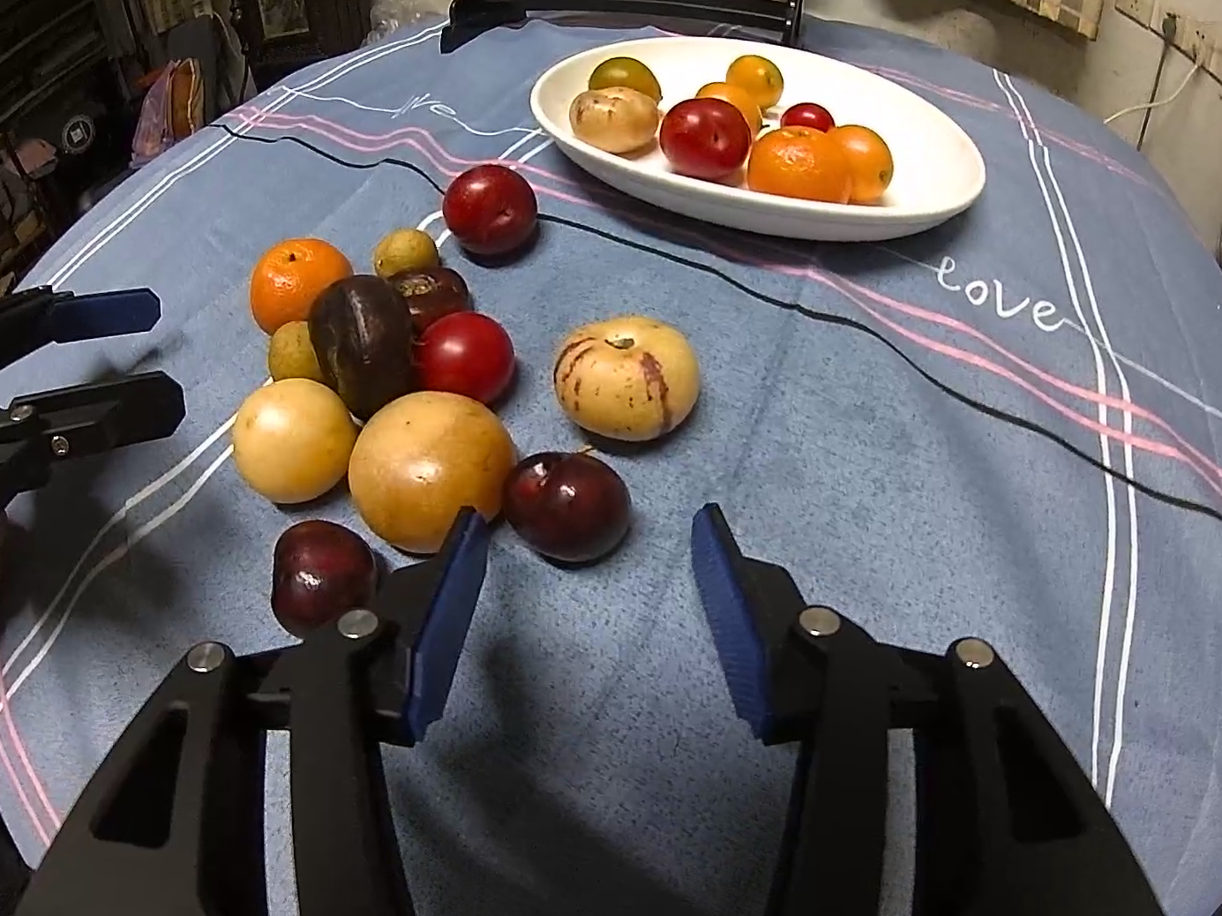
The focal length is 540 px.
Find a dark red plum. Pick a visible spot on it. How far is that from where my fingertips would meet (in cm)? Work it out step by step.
Where the fingertips would meet: pixel (596, 530), depth ≈ 12.9 cm
Dark red plum: pixel (568, 507), depth ≈ 12.2 cm
Ahead = object depth - fingertip depth = 12.2 - 12.9 = -0.7 cm
Right of the fingertips ≈ -0.6 cm
Down from the fingertips ≈ -0.8 cm
Straight-line distance = sqrt(ahead^2 + right^2 + down^2) = sqrt((-0.7)^2 + (-0.6)^2 + (-0.8)^2) = 1.2 cm
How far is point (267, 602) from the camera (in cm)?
12.8
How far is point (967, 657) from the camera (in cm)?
6.1
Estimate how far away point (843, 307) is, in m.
0.19
